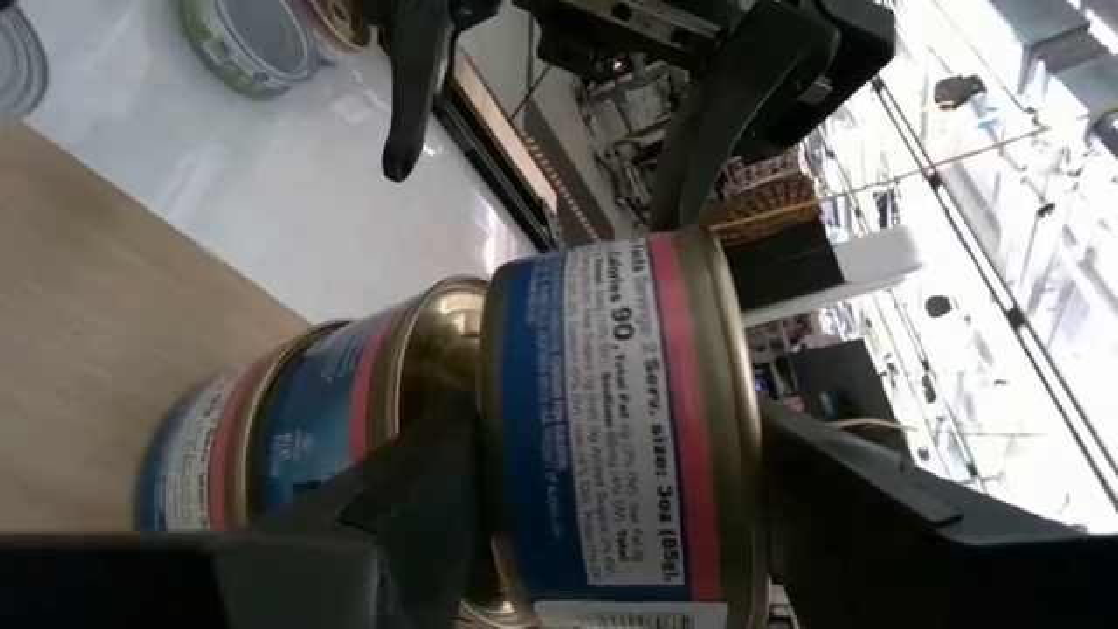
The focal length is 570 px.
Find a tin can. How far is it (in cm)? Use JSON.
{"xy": [622, 418], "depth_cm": 9.1}
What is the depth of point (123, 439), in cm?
13.9
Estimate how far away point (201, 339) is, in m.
0.165
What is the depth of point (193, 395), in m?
0.152
